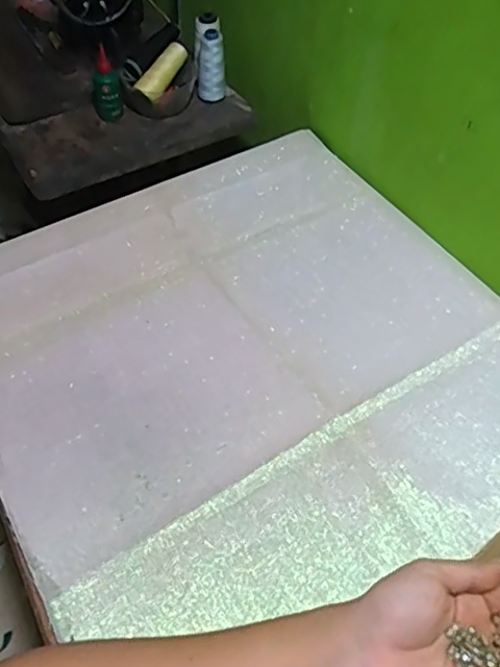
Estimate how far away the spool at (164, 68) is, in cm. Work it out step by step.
Endpoints: (184, 46), (143, 95)
Actual span: about 10.3 cm
Apparent span = sqrt((184 - 143)^2 + (95 - 46)^2) = 64 px
Focal length: about 590 px
Distance from the camera = focal length * actual span / apparent span = 590 * 10.3 / 64 = 95.0 cm
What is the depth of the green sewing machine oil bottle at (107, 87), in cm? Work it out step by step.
Endpoints: (100, 43), (113, 122)
Actual span: about 12.7 cm
Apparent span = sqrt((113 - 100)^2 + (122 - 43)^2) = 80 px
Distance from the camera = focal length * actual span / apparent span = 590 * 12.7 / 80 = 93.7 cm
